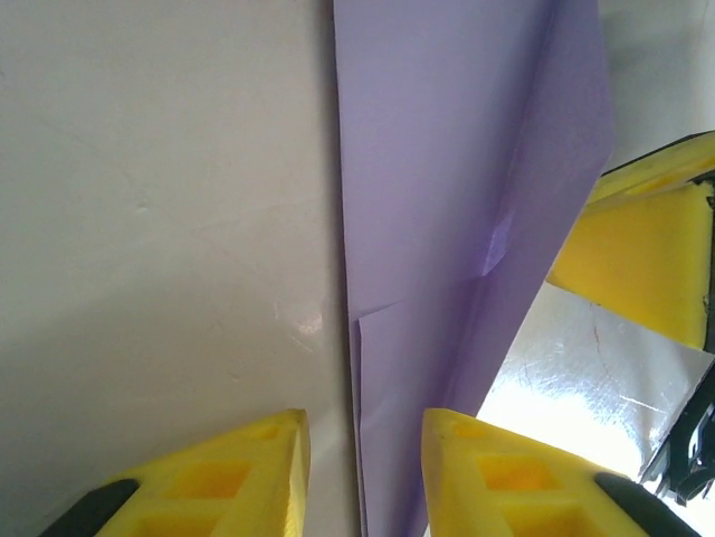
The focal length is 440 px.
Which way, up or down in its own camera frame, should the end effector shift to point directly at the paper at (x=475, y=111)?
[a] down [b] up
b

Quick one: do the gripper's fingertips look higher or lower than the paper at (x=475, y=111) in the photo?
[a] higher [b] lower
b

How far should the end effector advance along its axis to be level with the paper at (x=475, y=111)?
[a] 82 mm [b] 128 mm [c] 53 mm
c

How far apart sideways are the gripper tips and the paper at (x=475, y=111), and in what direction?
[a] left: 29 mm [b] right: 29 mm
b

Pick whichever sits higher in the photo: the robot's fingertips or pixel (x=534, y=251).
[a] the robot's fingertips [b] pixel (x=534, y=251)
b

